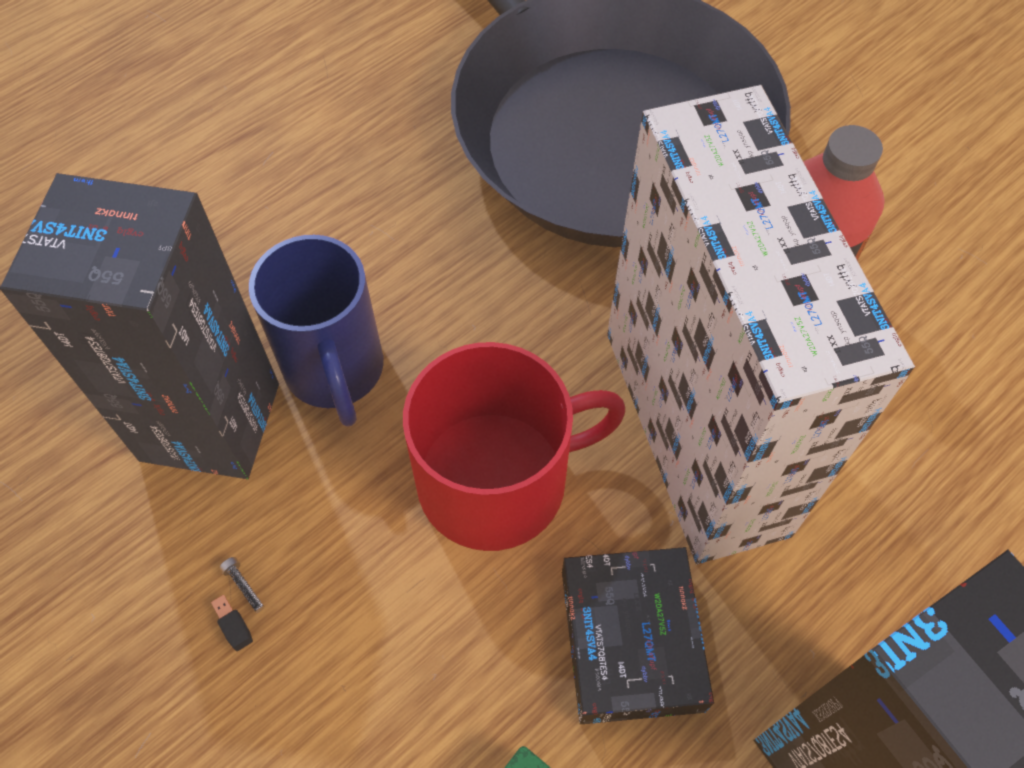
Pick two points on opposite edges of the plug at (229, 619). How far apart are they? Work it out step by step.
Physical size ≈ 3.3 cm
Edges: (217, 598), (244, 646)
Size in pixels = √((244 - 217)² + (646 - 598)²) = 55 px
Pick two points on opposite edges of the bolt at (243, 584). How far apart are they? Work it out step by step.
Physical size ≈ 3.7 cm
Edges: (225, 560), (262, 609)
Size in pixels = √((262 - 225)² + (609 - 560)²) = 61 px
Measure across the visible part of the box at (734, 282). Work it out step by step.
Physical size ≈ 22.3 cm
Edges: (666, 106), (818, 500)
Size in pixels = √((818 - 666)² + (500 - 106)²) = 422 px
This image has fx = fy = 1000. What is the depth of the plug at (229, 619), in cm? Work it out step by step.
Distance = focal length × physical size / size in pixels = 1000 × 3.3 / 55 = 60.0 cm
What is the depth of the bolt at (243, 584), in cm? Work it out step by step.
Distance = focal length × physical size / size in pixels = 1000 × 3.7 / 61 = 60.7 cm
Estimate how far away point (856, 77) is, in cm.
78.2
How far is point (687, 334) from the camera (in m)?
0.50
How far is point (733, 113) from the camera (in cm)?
48.4
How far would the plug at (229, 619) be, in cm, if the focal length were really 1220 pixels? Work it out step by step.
Distance = focal length × physical size / size in pixels = 1220 × 3.3 / 55 = 73.2 cm
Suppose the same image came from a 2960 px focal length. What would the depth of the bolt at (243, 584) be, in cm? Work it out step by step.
Distance = focal length × physical size / size in pixels = 2960 × 3.7 / 61 = 179.5 cm
